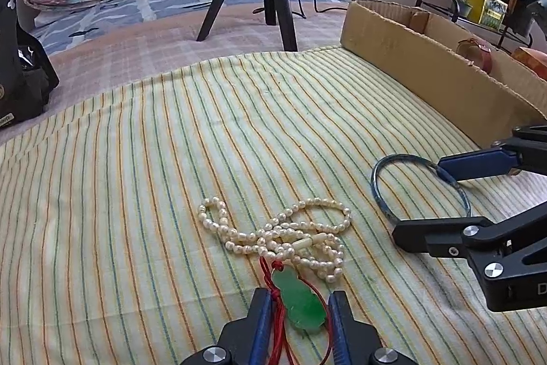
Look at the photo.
### Estimate the green pendant's real width, not how big it looks in the image.
1.4 centimeters

### How far does the green pendant @ (302,303) sit from the striped bedspread @ (64,261)?
12.3 centimeters

